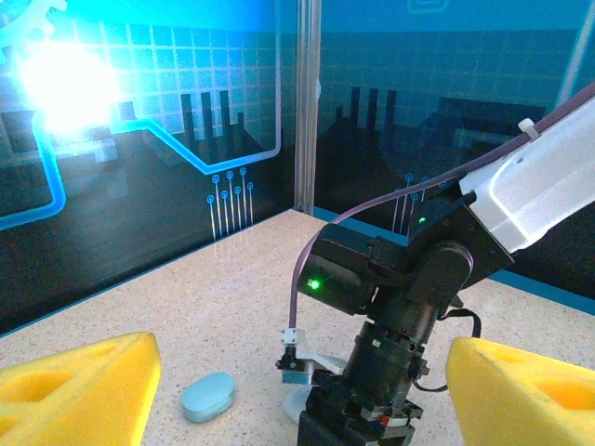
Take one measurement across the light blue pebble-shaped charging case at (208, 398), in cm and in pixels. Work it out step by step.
True span ≈ 4.4 cm
Opposite edges: (199, 379), (217, 415)
Span in the image = √((217 − 199)² + (415 − 379)²) = 40 px
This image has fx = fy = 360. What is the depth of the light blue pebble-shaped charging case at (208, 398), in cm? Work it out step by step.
Distance = focal length × true span / span in the image = 360 × 4.4 / 40 = 39.6 cm
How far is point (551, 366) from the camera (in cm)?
6.8
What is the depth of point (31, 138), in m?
0.487
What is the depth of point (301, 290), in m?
0.324
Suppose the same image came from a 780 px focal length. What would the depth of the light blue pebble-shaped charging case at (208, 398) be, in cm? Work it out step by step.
Distance = focal length × true span / span in the image = 780 × 4.4 / 40 = 85.8 cm
